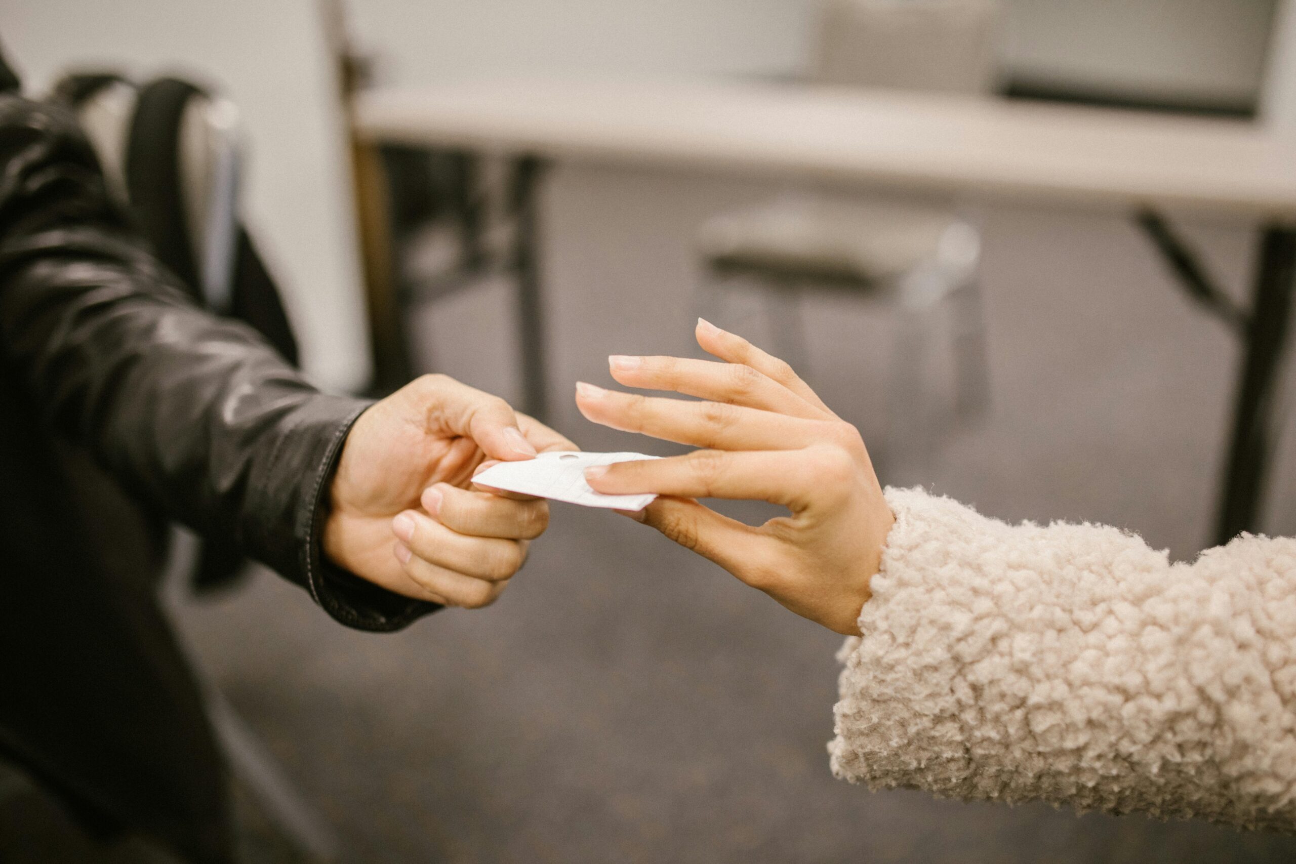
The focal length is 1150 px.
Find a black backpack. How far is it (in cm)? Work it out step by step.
Position in the image: (178, 236)
Edge pixels: (143, 84), (240, 570)
Size in the image = √((240 - 143)² + (570 - 84)²) = 496 px
True size ≈ 45.2 cm
Depth = focal length · true size / size in the image = 1150 · 45.2 / 496 = 104.8 cm
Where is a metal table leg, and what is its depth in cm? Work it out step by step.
Position in the image: (529, 285)
Edge pixels: (524, 158), (537, 417)
Size in the image = √((537 - 524)² + (417 - 158)²) = 259 px
True size ≈ 50.2 cm
Depth = focal length · true size / size in the image = 1150 · 50.2 / 259 = 222.9 cm
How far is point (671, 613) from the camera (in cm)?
171.8
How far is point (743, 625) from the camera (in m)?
1.660
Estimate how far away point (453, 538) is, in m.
0.648
